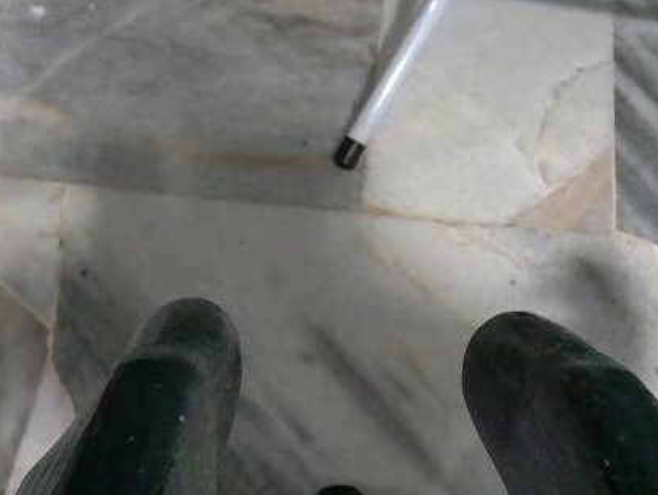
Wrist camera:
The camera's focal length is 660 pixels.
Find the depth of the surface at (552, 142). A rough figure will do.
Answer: 79 cm
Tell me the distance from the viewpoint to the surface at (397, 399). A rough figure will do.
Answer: 68 cm
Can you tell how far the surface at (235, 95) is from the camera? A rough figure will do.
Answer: 76 cm
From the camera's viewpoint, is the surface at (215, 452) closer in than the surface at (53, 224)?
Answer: yes
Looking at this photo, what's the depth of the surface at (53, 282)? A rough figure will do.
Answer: 68 cm
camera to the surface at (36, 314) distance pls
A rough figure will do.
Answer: 67 cm
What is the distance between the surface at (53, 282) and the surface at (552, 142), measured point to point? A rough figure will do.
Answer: 59 cm
